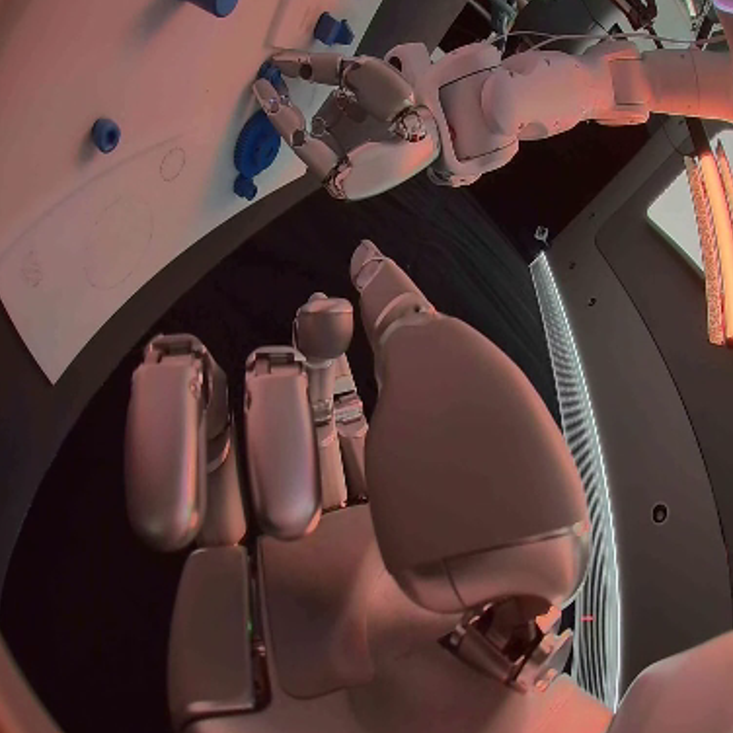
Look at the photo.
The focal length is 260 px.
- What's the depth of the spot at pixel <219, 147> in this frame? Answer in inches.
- The spot at pixel <219, 147> appears at a camera distance of 7.4 in.
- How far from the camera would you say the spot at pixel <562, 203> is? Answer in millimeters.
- The spot at pixel <562, 203> is at a depth of 2214 mm.
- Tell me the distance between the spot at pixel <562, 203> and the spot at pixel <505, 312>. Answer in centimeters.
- The actual distance between the spot at pixel <562, 203> and the spot at pixel <505, 312> is close to 178.9 cm.
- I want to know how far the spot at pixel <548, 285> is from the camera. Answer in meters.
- The camera sees the spot at pixel <548, 285> at a depth of 2.245 m.
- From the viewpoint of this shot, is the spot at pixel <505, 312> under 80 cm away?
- No
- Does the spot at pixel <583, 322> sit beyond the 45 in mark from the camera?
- Yes
